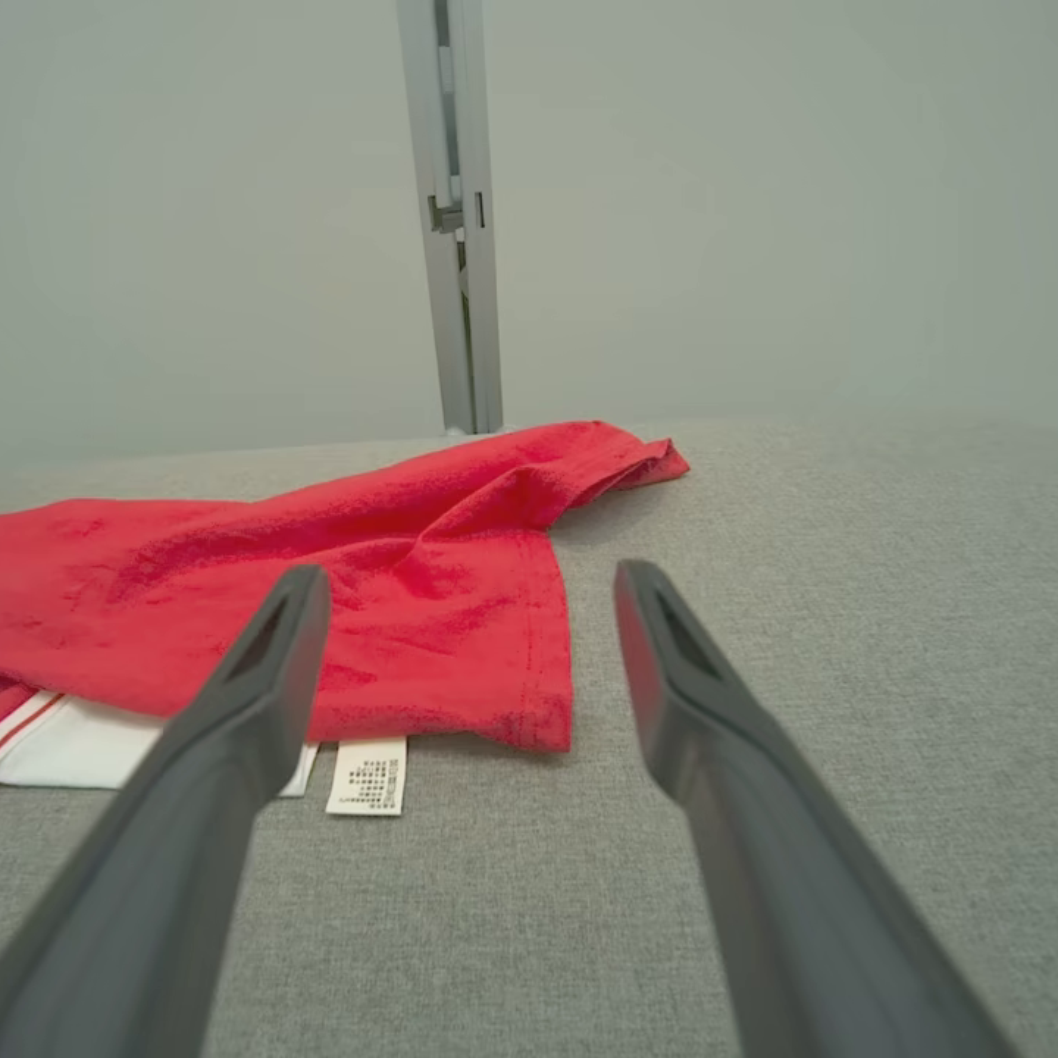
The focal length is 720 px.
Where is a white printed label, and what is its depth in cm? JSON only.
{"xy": [369, 761], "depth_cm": 26.2}
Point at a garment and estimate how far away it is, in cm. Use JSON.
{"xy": [75, 600], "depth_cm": 31.9}
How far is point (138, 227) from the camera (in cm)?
80.3
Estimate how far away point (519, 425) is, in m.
0.88
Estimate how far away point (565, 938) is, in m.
0.21
